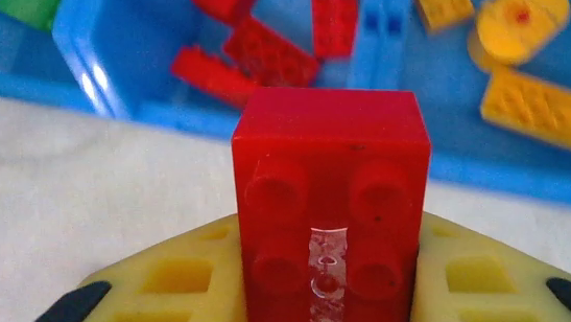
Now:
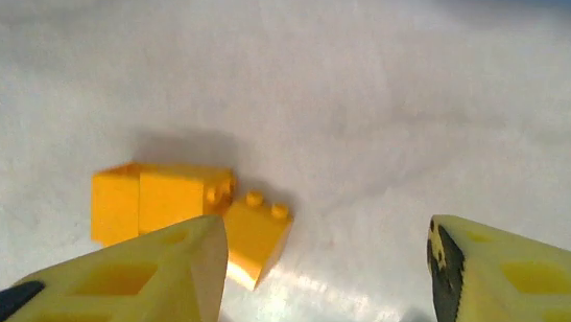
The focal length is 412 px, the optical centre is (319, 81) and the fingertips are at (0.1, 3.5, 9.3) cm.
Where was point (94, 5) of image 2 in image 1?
[62, 154]
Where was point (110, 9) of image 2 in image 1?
[76, 156]
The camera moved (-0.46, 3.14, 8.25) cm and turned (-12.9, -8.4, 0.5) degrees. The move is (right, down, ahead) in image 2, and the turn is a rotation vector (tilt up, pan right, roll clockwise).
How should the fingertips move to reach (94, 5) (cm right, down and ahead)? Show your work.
Match in image 1: (62, 154)
Lens distortion: small
With the camera's turn undone = (62, 154) rotated by (12.9, 8.4, -0.5) degrees = (143, 60)
Parallax in y = 60 - 5 = 55 px
Pixels from centre = 60 - 81 = -21 px
Depth = (focal length * move down - pixels from centre * move ahead) / parallax = (412 * 3.14 - (-21) * 8.25) / 55 = (1293.68 - (-173.25)) / 55 = 1466.93 / 55 = 26.7 cm
Right of the camera ~ -14.8 cm
Down from the camera ~ -4.9 cm
From the fingertips = (right, down, depth) - fingertips = (-14.8, -4.9, 26.7) - (0.1, 3.5, 9.3) = (-14.9, -8.4, 17.4) cm
Between the fingers? no
